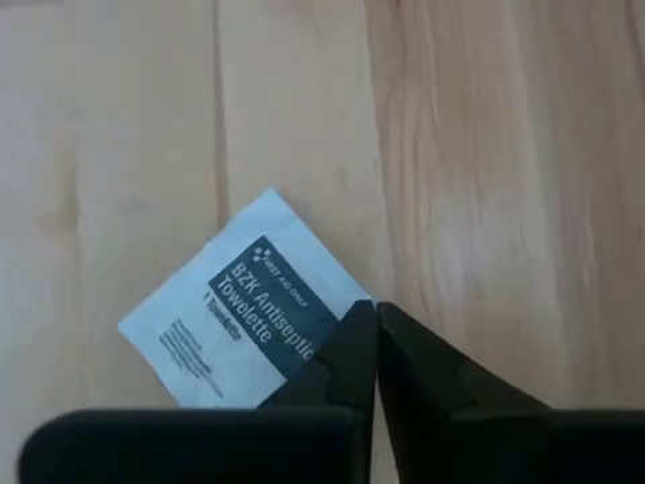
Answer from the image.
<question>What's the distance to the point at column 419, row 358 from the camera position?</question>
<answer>7.4 cm.</answer>
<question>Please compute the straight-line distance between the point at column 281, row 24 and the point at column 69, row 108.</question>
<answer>6.5 cm.</answer>
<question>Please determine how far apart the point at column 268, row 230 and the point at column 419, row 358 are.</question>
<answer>5.5 cm.</answer>
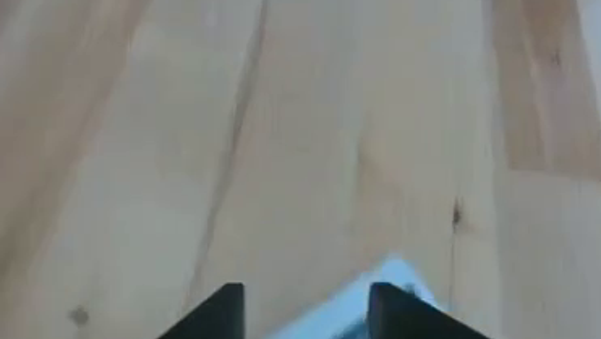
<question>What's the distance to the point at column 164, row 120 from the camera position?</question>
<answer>18.1 cm.</answer>
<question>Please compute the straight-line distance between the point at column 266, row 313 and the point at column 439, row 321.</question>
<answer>7.4 cm.</answer>
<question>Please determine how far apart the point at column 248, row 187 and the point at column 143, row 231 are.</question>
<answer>3.7 cm.</answer>
